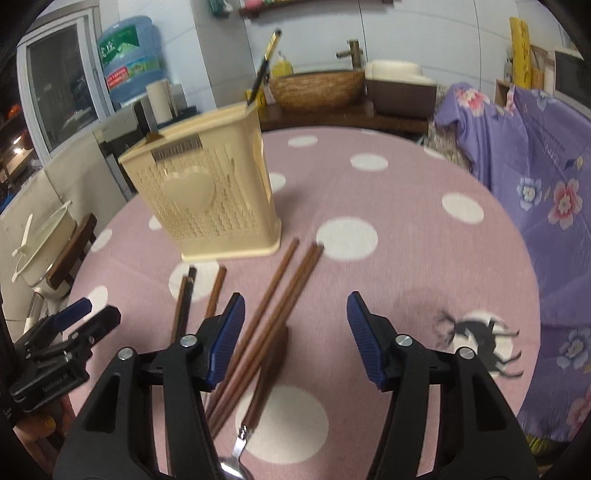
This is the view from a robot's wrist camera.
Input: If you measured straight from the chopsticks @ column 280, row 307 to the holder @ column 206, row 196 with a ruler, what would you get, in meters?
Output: approximately 0.124 m
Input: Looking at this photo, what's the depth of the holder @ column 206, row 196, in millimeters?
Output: approximately 200 mm
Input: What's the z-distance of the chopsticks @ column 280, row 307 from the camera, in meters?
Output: approximately 0.200 m
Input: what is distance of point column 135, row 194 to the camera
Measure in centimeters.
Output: approximately 90.2 cm
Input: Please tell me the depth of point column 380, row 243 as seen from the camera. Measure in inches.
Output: approximately 9.5 in
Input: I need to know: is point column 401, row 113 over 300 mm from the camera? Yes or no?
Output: yes
